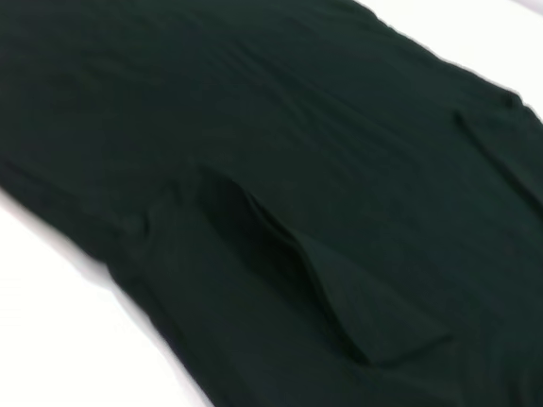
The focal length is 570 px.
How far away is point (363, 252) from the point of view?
0.355 m

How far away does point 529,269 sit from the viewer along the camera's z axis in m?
0.385

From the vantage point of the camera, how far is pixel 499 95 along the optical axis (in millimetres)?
599

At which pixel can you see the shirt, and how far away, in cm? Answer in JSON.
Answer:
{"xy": [292, 158], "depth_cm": 42.1}

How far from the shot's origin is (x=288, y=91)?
50.3 centimetres

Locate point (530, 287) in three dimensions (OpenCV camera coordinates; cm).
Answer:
(16.2, 5.3, 36.9)

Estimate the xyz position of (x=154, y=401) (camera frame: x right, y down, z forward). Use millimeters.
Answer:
(-49, 84, 243)

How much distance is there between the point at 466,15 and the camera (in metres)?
0.819

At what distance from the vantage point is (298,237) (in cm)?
33.5

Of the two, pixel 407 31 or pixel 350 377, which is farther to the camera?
pixel 407 31

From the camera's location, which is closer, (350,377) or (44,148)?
(350,377)

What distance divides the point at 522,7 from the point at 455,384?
32.10 inches

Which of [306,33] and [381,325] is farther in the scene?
[306,33]

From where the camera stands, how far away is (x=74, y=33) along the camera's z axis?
48.8 cm

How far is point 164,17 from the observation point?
56.1cm

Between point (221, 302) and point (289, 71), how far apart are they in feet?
0.991

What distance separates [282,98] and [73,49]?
0.176m

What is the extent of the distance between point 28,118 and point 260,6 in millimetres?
350
